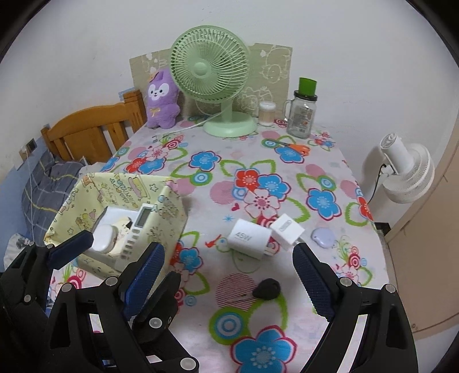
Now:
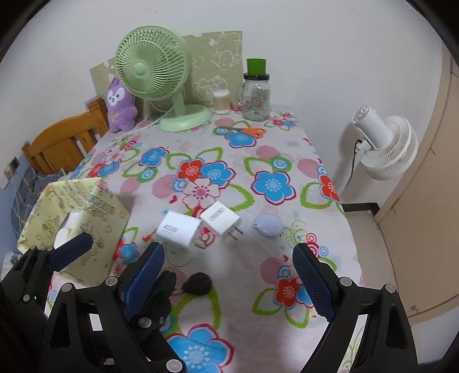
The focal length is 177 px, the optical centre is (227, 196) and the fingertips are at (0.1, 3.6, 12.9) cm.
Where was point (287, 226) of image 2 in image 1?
[337, 239]
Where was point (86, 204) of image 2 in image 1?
[157, 205]
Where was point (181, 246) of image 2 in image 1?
[253, 253]
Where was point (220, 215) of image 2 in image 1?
[288, 227]
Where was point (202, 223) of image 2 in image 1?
[272, 233]
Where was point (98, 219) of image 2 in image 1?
[166, 222]
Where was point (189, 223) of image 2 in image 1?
[261, 232]
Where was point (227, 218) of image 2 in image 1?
[294, 229]
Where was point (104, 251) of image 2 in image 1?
[167, 256]
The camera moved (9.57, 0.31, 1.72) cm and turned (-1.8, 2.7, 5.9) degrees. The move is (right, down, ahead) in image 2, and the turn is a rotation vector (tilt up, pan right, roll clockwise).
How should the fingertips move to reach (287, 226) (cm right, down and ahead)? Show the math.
Match in image 1: (337, 239)
Lens distortion: too large to triangulate
Depth by eye ≈ 25.6 cm
Right of the camera ≈ 9.1 cm
Down from the camera ≈ 4.5 cm
Offset = (right, down, depth) - fingertips = (9.1, 4.5, 25.6) - (0.1, 3.6, 12.9) = (9.0, 0.9, 12.7) cm
Is that point where the fingertips would close? no
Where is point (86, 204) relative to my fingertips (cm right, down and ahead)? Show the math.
Match in image 1: (157, 205)
Lens distortion: too large to triangulate
Depth by eye ≈ 18.2 cm
Right of the camera ≈ -19.0 cm
Down from the camera ≈ 1.0 cm
Offset = (right, down, depth) - fingertips = (-19.0, 1.0, 18.2) - (0.1, 3.6, 12.9) = (-19.1, -2.6, 5.3) cm
Is that point where the fingertips would close? no
